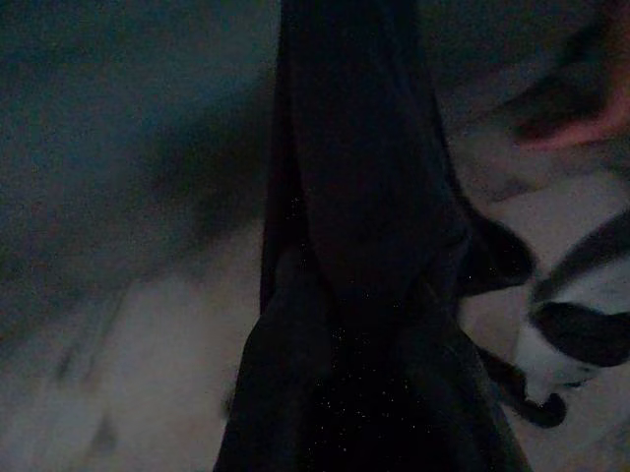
**Distance of pixel (189, 441) from camera < 0.5 m? Write 1 for yes and 0 for no.**
0

**quick q: pixel (577, 185) farther from cam than pixel (164, 404)? Write 1 for yes and 0 for no.**
1

**Pixel (139, 447) or pixel (395, 291), which one's closer?**
pixel (395, 291)

**From where this photo was taken, how far away is pixel (377, 260)? Answer in m.**
0.068

**How long would a straight line from pixel (164, 404) to pixel (395, 291) be? Answer in m.**
0.706

**Checking: how far is pixel (403, 260) from my camera right now? Answer in m.**
0.069

**Between pixel (577, 185) and pixel (377, 260), what's the distance? Answer in m.**
0.950

